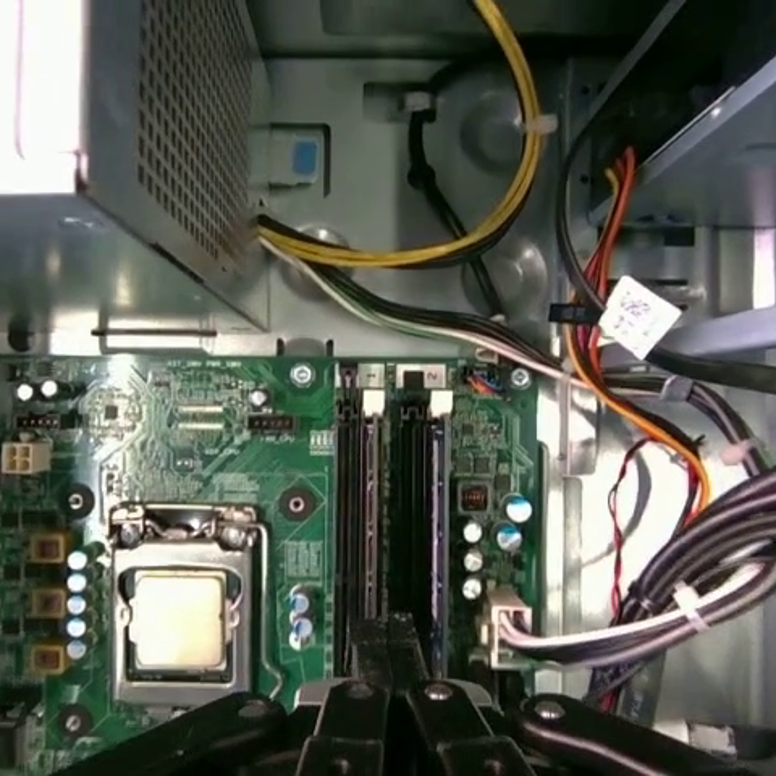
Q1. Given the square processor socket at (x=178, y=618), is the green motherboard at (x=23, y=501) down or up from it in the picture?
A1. Up

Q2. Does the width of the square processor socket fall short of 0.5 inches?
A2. No

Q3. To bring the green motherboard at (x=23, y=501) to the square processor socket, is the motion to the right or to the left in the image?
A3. Right

